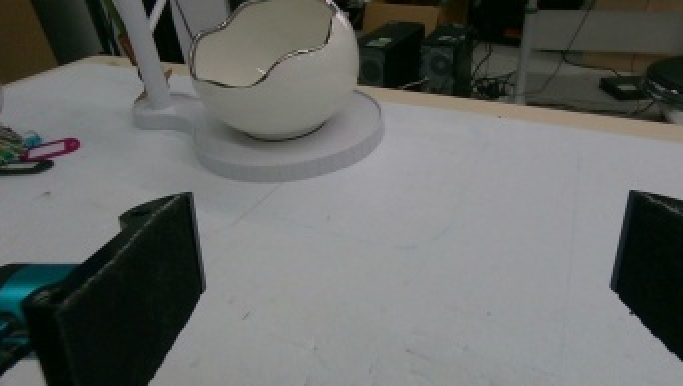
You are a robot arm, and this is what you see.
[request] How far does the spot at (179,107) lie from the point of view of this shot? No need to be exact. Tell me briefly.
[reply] The camera depth at the spot at (179,107) is 44 centimetres.
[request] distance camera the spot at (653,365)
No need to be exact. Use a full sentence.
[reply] From the viewpoint of this photo, the spot at (653,365) is 18 centimetres away.
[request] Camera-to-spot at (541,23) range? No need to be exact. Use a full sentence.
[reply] In this image, the depth of the spot at (541,23) is roughly 179 centimetres.
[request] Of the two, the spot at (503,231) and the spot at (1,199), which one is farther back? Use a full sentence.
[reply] Given the spot at (503,231) and the spot at (1,199), the farther one from the lens is the spot at (1,199).
